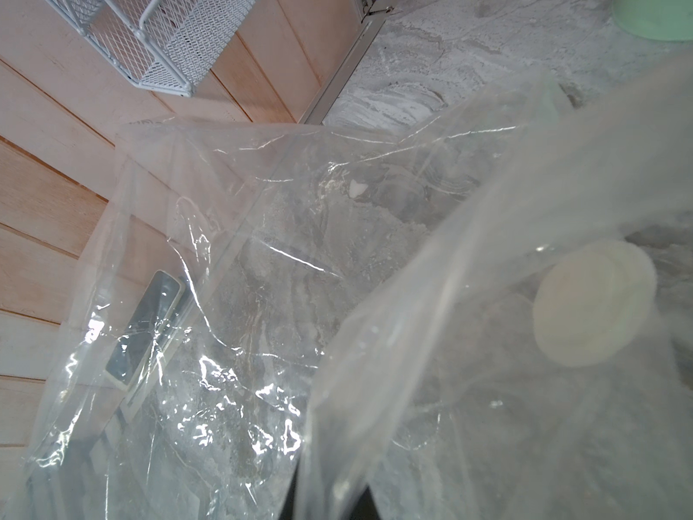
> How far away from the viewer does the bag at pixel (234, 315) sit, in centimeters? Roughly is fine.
27
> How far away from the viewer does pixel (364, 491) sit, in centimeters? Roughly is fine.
7
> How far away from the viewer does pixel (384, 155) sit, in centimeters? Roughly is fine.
27
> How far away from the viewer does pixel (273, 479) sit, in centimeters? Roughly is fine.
20
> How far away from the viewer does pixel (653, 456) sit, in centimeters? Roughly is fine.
14
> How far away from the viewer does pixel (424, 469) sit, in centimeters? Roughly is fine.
17
